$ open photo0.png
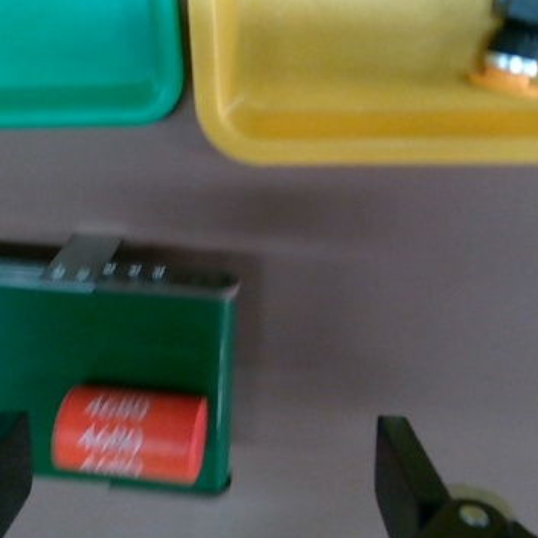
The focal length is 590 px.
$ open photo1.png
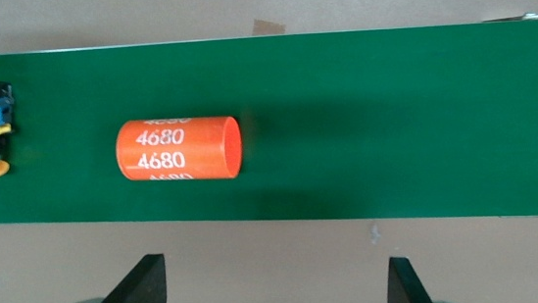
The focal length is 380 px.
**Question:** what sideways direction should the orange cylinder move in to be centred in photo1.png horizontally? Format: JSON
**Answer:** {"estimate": "right"}

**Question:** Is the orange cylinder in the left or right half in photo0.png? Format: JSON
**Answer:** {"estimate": "left"}

